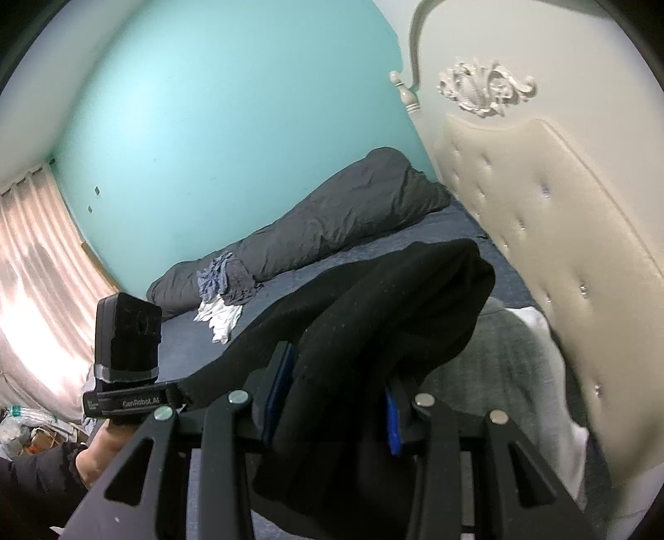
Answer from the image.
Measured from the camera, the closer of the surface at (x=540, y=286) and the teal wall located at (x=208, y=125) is the surface at (x=540, y=286).
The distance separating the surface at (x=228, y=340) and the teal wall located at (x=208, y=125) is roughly 1.073 m.
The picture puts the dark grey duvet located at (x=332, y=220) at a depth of 0.950 m.
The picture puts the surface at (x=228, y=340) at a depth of 0.924 m.
